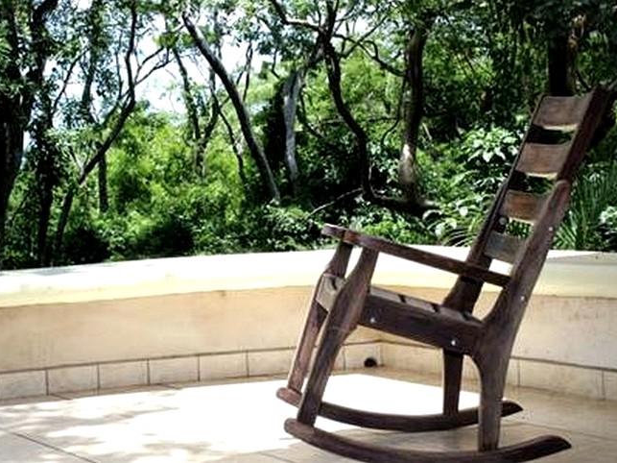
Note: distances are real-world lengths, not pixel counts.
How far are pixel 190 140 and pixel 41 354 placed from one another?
920 cm

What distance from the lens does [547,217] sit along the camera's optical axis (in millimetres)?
2816

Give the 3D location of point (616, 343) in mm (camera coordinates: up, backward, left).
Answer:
(-389, -3652, -1071)

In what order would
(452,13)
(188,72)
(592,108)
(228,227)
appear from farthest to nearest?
(188,72)
(228,227)
(452,13)
(592,108)

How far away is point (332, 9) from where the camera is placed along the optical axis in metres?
9.51

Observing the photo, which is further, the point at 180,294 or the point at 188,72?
the point at 188,72

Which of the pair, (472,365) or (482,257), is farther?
(472,365)

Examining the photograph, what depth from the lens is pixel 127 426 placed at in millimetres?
3443

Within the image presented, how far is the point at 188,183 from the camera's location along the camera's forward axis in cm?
1265

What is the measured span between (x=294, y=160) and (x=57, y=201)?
2.57 metres

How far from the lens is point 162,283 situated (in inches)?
161

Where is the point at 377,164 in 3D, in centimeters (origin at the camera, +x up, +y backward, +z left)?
(63, -993, -65)

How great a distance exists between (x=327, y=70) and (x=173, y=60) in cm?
319

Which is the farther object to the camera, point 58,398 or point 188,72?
point 188,72

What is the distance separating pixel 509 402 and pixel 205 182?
30.3 feet

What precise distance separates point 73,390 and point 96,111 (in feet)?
24.3

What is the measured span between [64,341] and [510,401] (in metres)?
1.68

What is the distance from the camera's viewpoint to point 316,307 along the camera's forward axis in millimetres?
3092

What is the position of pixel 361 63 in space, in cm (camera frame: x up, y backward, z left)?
(177, -1112, -56)

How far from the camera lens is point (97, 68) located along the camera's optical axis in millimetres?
10685

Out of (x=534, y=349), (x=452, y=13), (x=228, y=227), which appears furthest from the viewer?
(x=228, y=227)

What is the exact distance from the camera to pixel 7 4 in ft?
27.6

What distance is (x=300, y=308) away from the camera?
4364 millimetres
